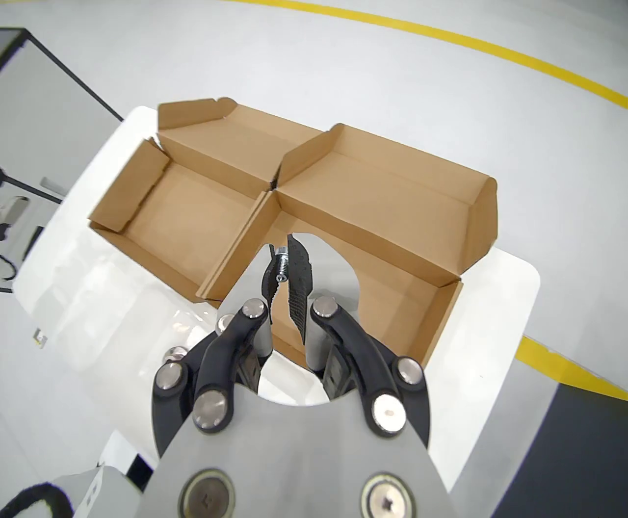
The camera sees the surface at [76, 185] at a depth of 581 mm.
The distance from the camera to the surface at [83, 449] is 1071 mm.
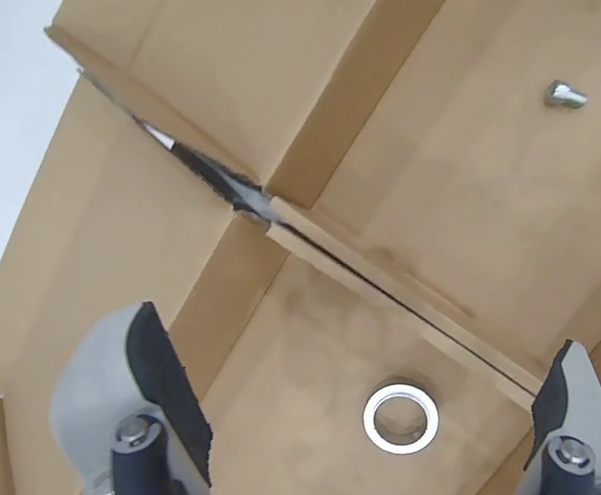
The camera sees the surface at [467, 28] at a depth of 247 mm.
The distance from the camera to the surface at [113, 462] is 71 mm.
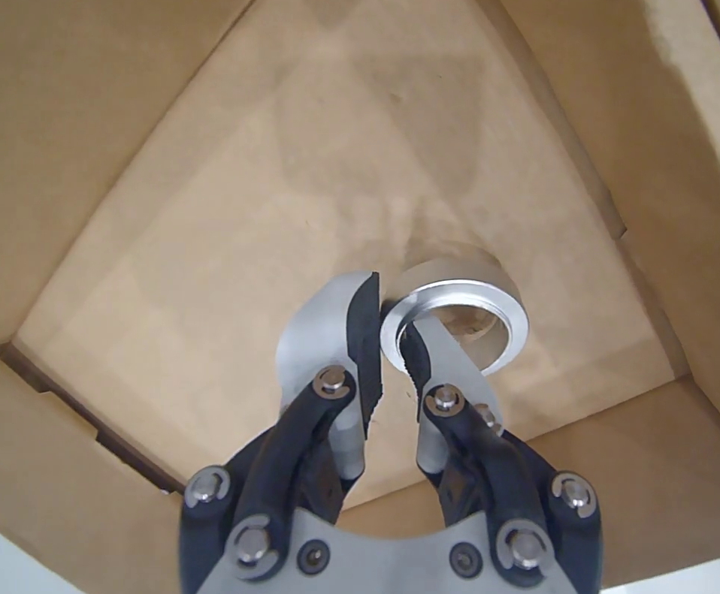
The camera sees the surface at [31, 222] at a depth of 142 mm.
The distance from the camera to the surface at [403, 199] is 128 mm.
